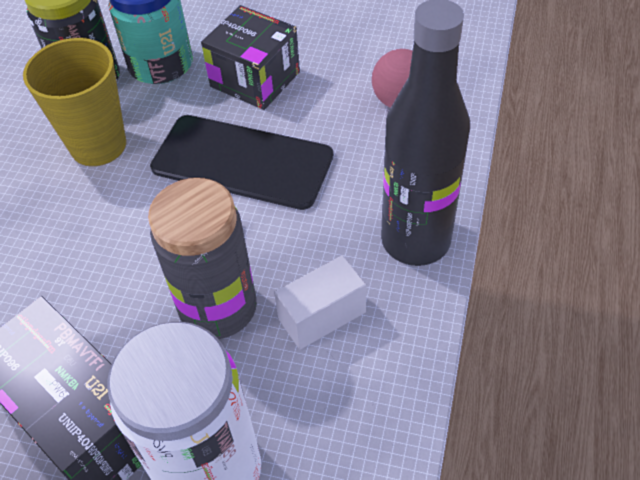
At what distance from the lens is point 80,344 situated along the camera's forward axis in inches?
20.85

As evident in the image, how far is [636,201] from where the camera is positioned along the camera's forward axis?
164.0 cm

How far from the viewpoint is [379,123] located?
744 millimetres

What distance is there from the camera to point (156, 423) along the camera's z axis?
1.344ft

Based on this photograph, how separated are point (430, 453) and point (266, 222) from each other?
0.245 metres

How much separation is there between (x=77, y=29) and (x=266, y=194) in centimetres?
23.3

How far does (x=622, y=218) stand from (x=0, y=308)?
132.9 cm

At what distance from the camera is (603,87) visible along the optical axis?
6.055 feet

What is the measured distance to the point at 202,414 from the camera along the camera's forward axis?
1.352 ft

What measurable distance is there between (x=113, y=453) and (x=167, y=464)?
9.0cm

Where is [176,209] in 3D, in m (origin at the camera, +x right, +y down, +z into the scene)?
(-0.097, -0.021, 0.524)

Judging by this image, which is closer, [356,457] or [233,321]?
[356,457]

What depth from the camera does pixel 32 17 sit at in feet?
2.324

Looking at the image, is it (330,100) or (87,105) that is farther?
(330,100)

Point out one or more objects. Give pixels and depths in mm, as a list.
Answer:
- box [251,56]: 719 mm
- bottle [426,142]: 530 mm

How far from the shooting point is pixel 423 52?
48.7 centimetres

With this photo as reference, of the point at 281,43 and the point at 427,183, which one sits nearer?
the point at 427,183

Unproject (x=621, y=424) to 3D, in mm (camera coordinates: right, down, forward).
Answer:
(526, 322, 1353)
